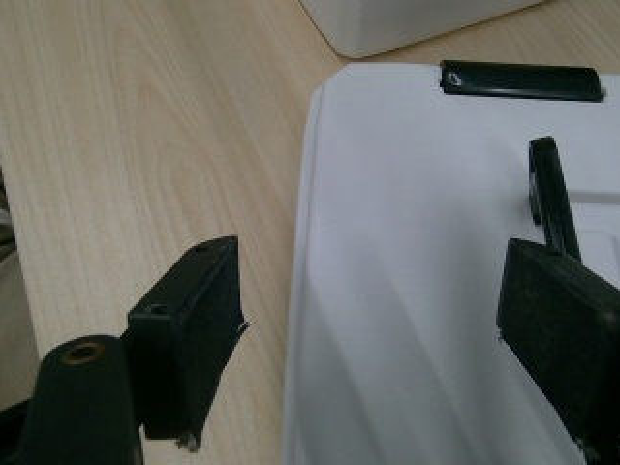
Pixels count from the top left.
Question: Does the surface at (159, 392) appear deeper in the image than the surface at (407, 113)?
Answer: no

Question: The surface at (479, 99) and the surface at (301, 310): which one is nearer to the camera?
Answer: The surface at (301, 310) is the nearer one.

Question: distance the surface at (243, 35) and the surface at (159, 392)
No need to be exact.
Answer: Somewhere around 20 cm.

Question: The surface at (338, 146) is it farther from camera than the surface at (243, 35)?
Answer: no

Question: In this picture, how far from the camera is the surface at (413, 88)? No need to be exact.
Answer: Approximately 18 cm.

